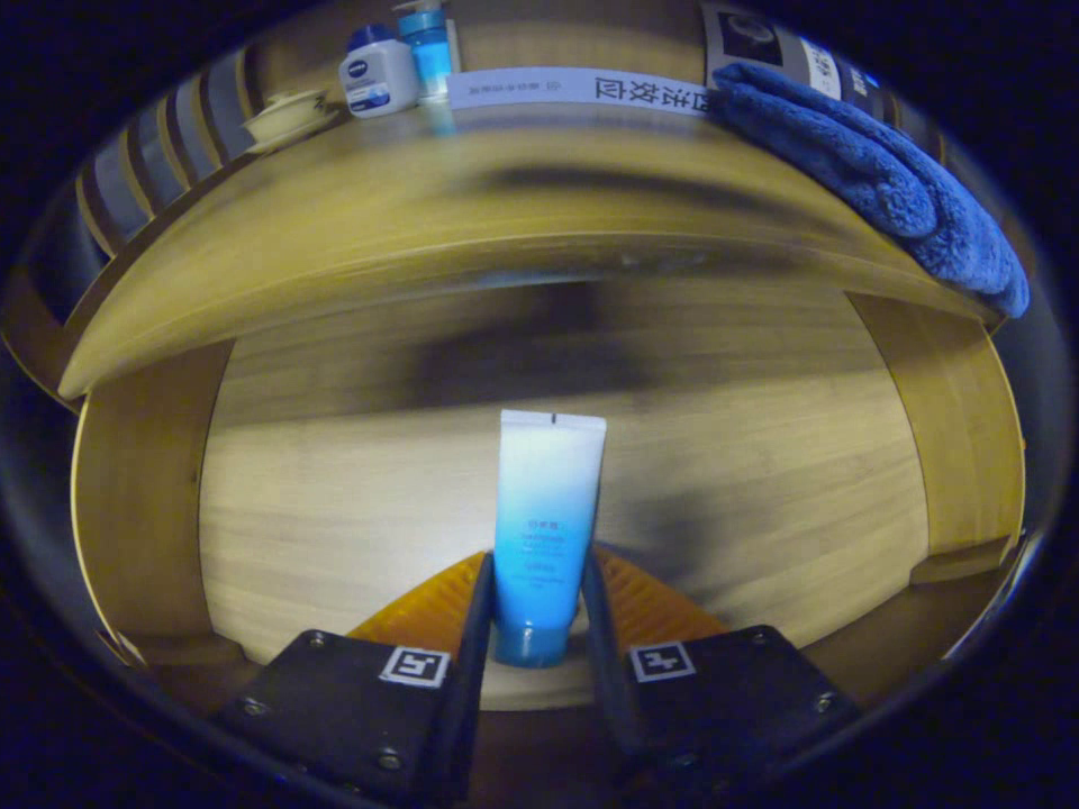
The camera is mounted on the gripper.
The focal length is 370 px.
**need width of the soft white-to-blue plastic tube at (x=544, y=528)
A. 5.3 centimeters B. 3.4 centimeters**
B

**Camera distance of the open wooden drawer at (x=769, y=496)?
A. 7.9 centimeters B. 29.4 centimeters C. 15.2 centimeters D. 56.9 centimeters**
C

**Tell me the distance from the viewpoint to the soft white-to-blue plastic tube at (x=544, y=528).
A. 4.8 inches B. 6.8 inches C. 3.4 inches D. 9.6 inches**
A

